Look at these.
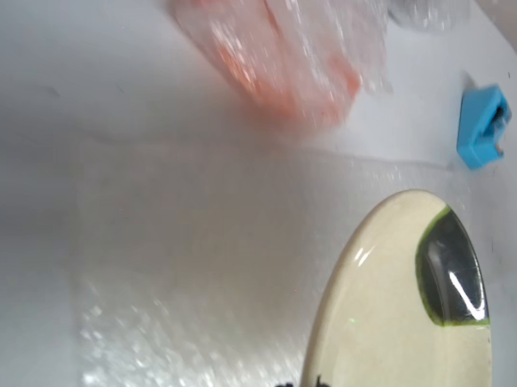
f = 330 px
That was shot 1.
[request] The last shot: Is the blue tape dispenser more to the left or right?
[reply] Right.
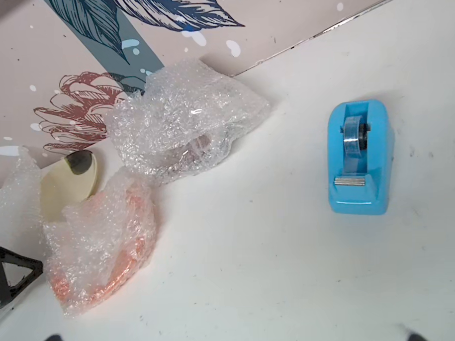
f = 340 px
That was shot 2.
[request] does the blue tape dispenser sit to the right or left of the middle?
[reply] Right.
